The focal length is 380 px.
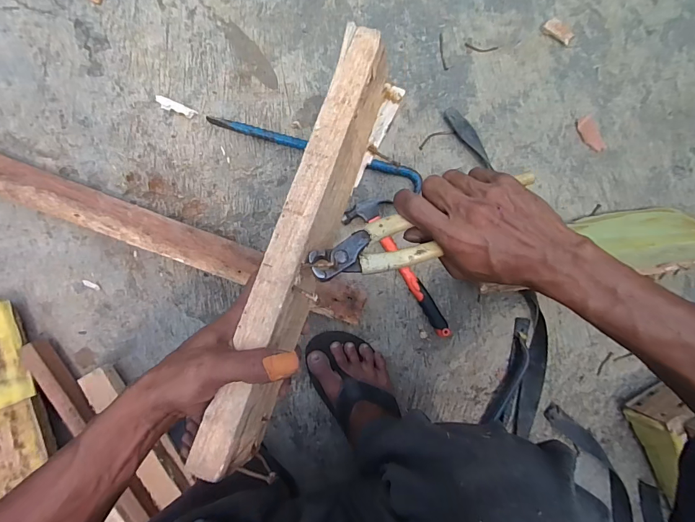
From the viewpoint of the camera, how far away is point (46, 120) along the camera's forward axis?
0.577 meters

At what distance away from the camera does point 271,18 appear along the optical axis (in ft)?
2.015

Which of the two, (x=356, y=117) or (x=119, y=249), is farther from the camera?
(x=119, y=249)

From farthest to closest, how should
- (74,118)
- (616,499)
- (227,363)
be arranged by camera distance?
1. (616,499)
2. (74,118)
3. (227,363)

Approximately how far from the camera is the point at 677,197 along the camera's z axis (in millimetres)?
677

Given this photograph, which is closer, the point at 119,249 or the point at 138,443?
the point at 138,443

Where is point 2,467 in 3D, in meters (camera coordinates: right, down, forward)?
(-0.466, 0.278, 0.520)

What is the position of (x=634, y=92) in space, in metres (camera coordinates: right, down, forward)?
(0.501, -0.294, 0.668)

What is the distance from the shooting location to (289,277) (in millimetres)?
311

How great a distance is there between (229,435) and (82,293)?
44.1cm

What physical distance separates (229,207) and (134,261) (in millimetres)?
167

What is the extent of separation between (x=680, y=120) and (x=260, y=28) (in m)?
0.743

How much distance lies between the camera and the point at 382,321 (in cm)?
63.7

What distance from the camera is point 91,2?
1.920ft

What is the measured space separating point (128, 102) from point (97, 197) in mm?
161

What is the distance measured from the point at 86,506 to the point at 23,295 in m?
0.434

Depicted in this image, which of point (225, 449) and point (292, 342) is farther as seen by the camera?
point (292, 342)

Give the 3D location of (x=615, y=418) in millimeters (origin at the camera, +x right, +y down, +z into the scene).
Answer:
(467, 274, 668)

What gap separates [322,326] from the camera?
24.78 inches

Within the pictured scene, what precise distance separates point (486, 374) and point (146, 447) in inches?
20.68

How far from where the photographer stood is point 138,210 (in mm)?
558

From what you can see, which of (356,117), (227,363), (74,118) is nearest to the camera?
(227,363)

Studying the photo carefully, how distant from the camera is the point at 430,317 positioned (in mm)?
632
